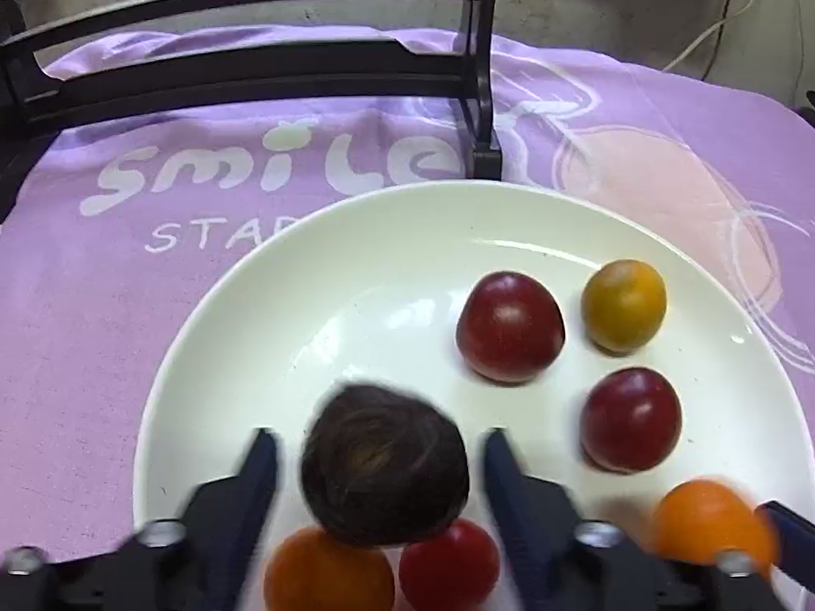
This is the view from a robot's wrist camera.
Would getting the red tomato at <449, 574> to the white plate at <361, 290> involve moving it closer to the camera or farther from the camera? farther
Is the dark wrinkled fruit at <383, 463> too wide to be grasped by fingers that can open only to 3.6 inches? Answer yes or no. no
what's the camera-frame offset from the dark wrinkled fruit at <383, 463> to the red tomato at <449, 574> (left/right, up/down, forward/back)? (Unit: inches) 0.7 inches to the right, 1.5 inches down, 0.6 inches forward
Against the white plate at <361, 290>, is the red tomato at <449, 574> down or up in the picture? down
